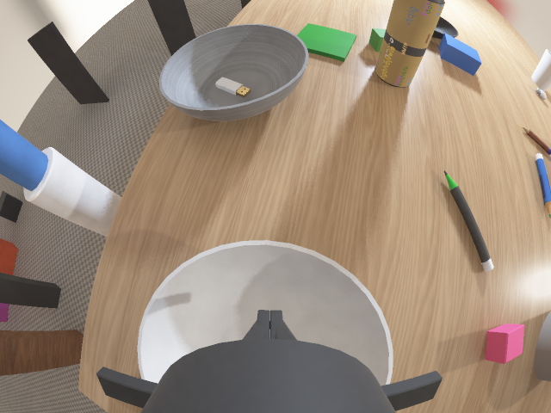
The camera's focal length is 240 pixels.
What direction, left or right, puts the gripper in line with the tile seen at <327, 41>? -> Right
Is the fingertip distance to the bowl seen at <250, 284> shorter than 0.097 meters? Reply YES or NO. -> YES
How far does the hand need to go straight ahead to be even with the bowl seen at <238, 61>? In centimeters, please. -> About 14.5 centimeters
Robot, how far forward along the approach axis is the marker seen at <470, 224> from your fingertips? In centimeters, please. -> About 4.7 centimeters
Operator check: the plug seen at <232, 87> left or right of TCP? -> Left
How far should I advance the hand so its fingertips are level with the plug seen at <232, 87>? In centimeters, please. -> About 12.2 centimeters
